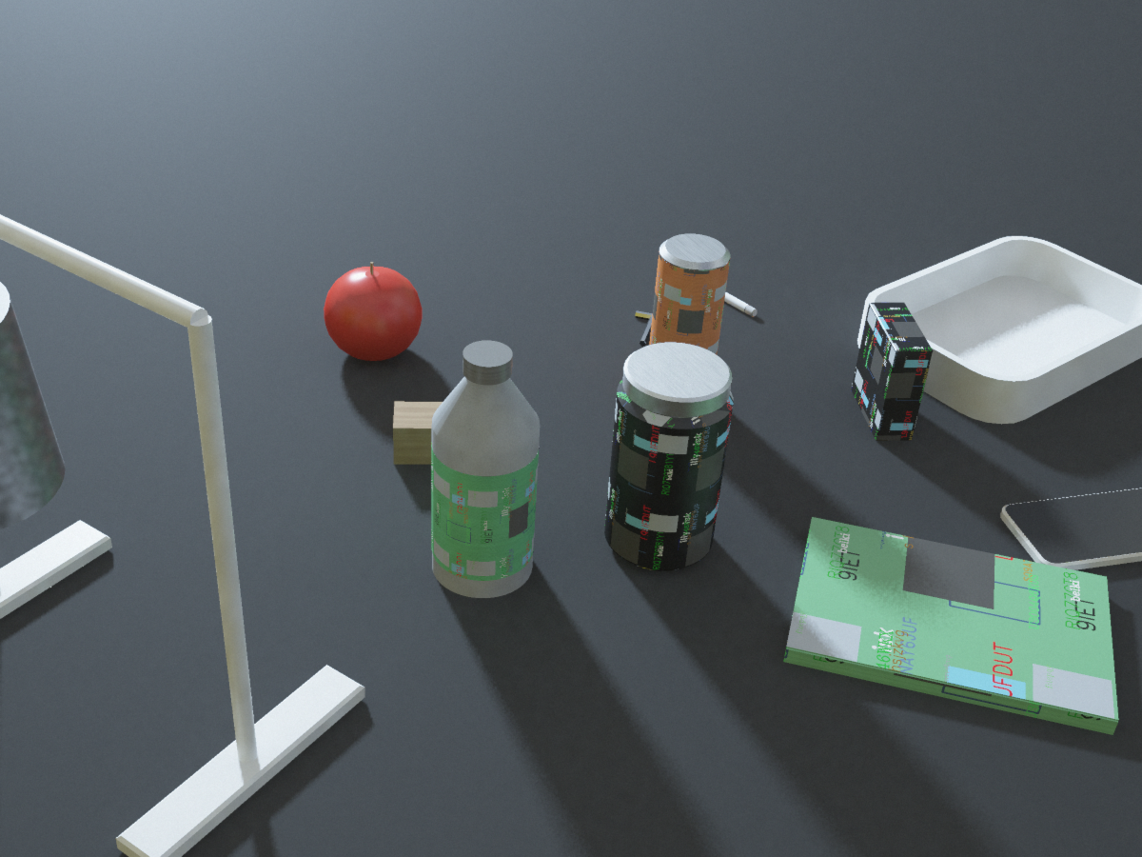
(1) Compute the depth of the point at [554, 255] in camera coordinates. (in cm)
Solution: 130.0
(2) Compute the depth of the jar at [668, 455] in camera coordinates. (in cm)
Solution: 88.0
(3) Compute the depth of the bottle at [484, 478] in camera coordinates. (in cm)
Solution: 85.4
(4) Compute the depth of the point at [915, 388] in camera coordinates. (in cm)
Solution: 105.7
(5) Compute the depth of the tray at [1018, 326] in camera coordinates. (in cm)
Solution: 123.5
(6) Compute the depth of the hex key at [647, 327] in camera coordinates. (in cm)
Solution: 119.3
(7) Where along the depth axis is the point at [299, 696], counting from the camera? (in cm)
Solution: 81.4
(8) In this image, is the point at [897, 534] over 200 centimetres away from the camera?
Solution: No.
